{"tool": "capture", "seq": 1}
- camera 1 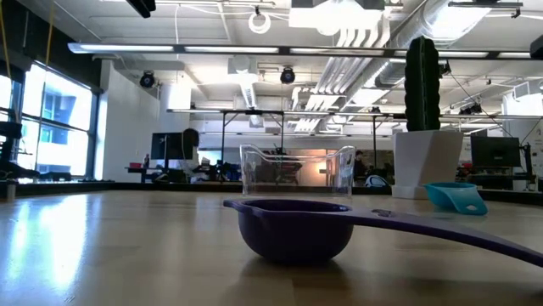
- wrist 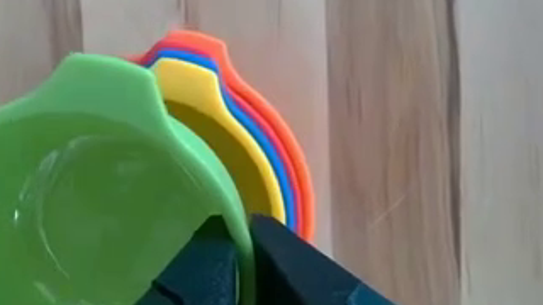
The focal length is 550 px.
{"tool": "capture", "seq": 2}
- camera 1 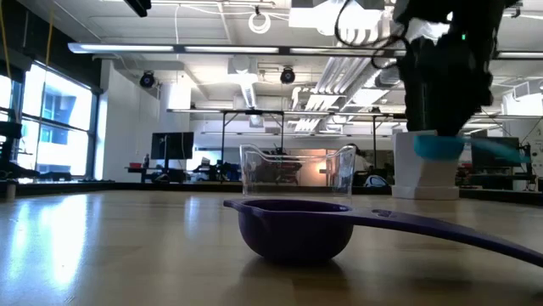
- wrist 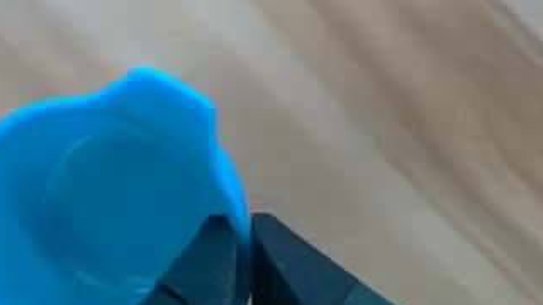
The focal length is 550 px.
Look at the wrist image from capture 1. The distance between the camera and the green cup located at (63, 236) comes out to 0.121 metres.
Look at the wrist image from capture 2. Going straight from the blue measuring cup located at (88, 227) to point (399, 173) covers 0.118 metres.
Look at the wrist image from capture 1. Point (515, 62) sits 0.197 metres from the camera.
